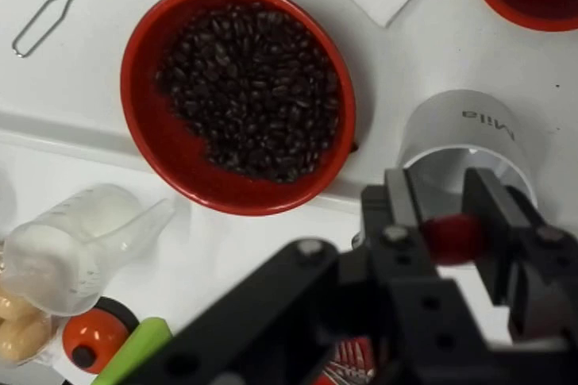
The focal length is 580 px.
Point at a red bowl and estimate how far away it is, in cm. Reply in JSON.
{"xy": [228, 192], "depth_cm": 42.3}
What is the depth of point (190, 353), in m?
0.092
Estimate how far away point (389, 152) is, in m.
0.428
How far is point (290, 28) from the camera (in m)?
0.385
